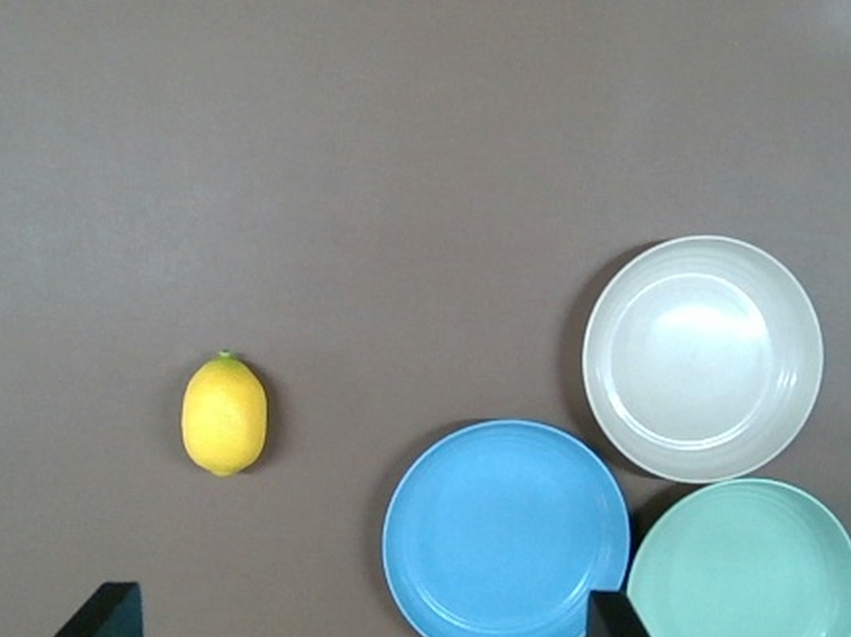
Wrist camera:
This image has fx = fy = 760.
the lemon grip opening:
0.06m
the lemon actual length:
0.09m
